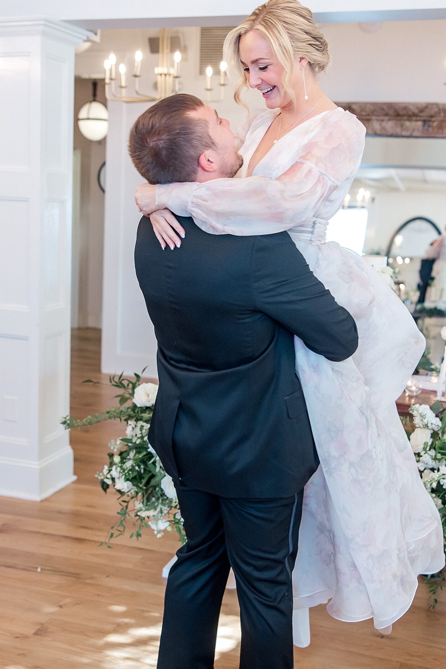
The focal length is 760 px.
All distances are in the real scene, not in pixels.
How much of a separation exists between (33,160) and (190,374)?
6.88 feet

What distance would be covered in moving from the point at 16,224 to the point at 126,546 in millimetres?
1524

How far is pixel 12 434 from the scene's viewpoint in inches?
144

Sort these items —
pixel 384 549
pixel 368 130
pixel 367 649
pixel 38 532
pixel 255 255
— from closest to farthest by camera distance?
pixel 255 255 < pixel 384 549 < pixel 367 649 < pixel 38 532 < pixel 368 130

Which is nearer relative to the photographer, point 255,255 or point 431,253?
point 255,255

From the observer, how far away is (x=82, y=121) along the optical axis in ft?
23.4

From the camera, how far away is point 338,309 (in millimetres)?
1604

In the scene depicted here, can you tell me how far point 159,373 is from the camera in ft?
5.84

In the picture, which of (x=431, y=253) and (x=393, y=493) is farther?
(x=431, y=253)

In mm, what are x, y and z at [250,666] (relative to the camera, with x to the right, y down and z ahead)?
(66, 777, 1787)

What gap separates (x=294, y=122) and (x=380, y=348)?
60cm

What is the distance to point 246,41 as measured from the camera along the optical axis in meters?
1.78

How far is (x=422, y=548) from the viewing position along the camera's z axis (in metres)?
2.09

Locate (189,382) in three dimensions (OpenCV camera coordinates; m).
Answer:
(-0.07, 0.11, 1.69)

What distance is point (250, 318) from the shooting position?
61.9 inches

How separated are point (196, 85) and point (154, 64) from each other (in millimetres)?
391

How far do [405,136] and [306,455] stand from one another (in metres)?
4.15

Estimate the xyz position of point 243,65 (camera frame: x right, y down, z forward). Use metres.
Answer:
(0.05, -0.66, 1.87)

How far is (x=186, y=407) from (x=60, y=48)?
238 cm

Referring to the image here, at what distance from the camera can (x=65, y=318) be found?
3712mm

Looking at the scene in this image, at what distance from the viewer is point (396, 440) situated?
2.00 meters

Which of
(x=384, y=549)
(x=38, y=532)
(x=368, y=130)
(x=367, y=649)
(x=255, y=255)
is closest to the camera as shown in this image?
(x=255, y=255)

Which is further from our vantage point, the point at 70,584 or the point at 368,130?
the point at 368,130
